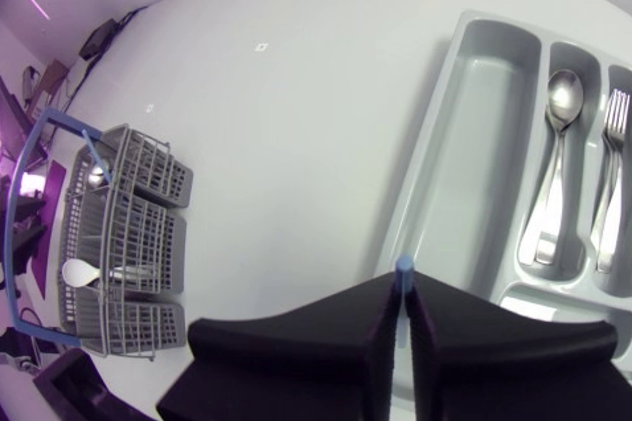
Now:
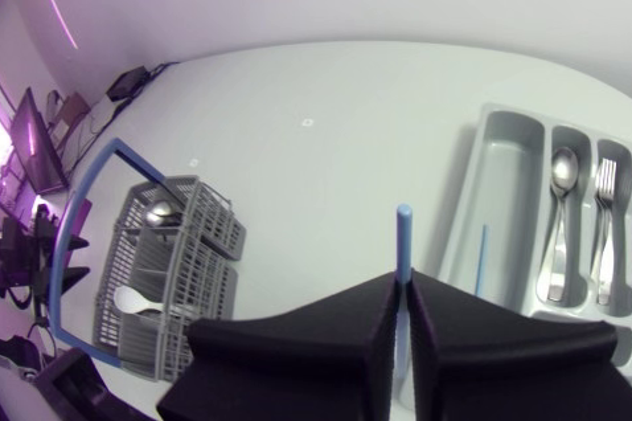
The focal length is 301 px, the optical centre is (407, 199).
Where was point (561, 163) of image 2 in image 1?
[561, 88]
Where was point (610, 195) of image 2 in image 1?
[620, 135]
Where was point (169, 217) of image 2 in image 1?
[106, 175]
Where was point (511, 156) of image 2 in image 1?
[497, 76]
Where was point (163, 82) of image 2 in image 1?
[130, 31]
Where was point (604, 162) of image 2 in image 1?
[616, 93]
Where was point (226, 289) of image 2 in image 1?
[173, 241]
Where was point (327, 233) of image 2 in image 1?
[272, 173]
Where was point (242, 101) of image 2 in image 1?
[199, 34]
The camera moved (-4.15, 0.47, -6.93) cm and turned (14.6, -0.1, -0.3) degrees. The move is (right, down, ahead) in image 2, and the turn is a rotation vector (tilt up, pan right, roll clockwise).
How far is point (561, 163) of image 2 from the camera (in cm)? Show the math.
Same point in image 1: (561, 88)
Lens distortion: too large to triangulate
Depth ≈ 34.8 cm
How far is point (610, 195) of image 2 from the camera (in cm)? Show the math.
Same point in image 1: (620, 135)
Lens distortion: too large to triangulate
Depth ≈ 33.6 cm
